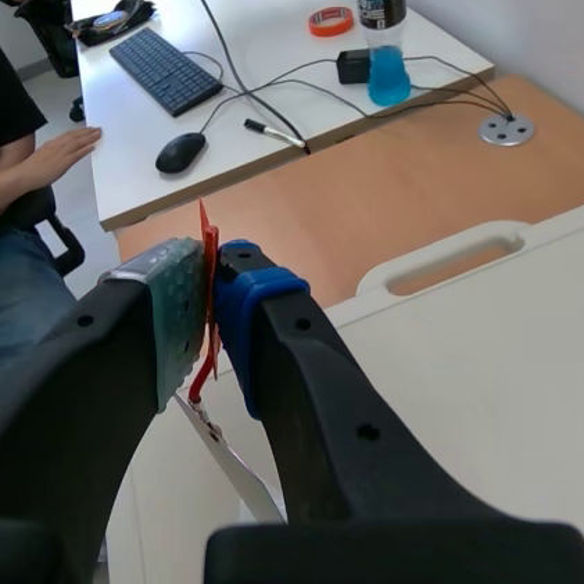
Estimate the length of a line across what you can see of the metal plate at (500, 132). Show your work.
True size: about 7.3 cm
Edge pixels: (480, 131), (534, 131)
Size in pixels = 534 - 480 = 54 px
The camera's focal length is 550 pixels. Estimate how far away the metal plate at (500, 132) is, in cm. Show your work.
Depth = focal length * true size / size in pixels = 550 * 7.3 / 54 = 74.4 cm
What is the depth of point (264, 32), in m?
1.158
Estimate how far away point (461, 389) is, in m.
0.322
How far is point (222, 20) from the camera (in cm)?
125.3
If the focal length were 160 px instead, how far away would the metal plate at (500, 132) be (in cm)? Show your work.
Depth = focal length * true size / size in pixels = 160 * 7.3 / 54 = 21.6 cm
